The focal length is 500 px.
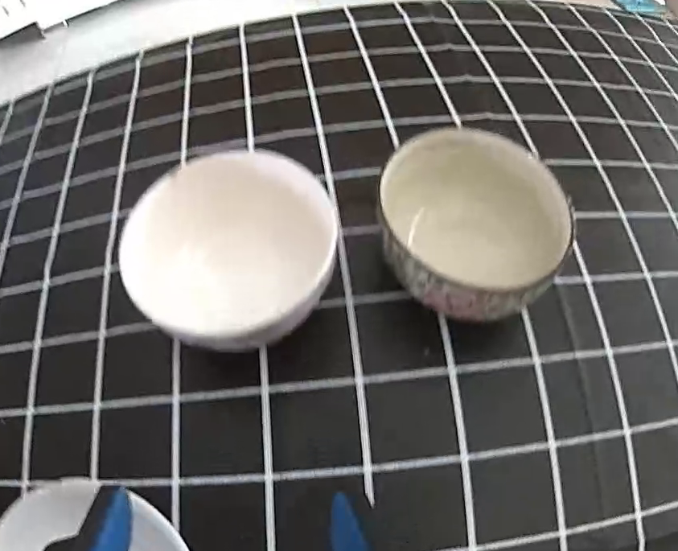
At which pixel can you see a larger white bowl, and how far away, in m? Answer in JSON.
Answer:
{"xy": [230, 251], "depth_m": 0.282}

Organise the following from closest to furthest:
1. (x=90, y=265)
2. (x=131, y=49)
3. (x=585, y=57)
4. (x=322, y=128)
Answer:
(x=90, y=265) < (x=322, y=128) < (x=585, y=57) < (x=131, y=49)

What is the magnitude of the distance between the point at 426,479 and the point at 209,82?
35.4 centimetres

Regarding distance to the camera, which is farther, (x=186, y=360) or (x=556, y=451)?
(x=186, y=360)

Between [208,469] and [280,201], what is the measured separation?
0.495 feet

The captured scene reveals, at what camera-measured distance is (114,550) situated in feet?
0.282

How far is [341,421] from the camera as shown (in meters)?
0.251

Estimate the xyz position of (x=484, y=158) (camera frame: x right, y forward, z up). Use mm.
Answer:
(87, 277, 70)

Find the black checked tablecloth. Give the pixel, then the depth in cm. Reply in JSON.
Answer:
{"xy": [632, 388], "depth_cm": 25.3}

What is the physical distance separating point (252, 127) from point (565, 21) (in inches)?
14.30

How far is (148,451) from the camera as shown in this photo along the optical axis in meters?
0.246

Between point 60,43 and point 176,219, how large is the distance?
1.499 meters

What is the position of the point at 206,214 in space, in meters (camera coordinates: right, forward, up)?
(-0.075, 0.277, 0.037)

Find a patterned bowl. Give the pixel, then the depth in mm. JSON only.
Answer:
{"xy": [475, 227], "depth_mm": 284}

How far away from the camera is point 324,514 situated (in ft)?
0.745

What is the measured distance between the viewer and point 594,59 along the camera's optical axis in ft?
1.332

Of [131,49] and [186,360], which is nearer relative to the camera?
[186,360]

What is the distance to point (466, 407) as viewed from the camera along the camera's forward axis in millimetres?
253

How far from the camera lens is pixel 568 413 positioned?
0.248m

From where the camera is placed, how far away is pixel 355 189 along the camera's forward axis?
0.328 metres
